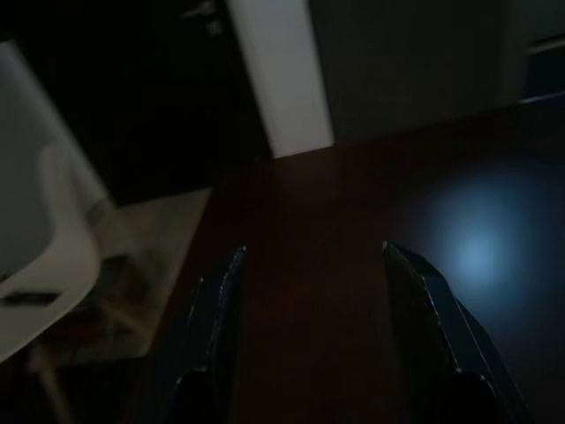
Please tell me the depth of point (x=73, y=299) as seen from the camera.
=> The depth is 87.1 cm.
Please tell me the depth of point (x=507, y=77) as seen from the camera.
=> The depth is 92.2 cm.
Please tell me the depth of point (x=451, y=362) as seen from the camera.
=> The depth is 6.7 cm.
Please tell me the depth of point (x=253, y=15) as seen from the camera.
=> The depth is 90.9 cm.
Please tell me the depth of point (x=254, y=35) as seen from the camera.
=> The depth is 93.7 cm.
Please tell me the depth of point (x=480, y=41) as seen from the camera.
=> The depth is 88.3 cm.
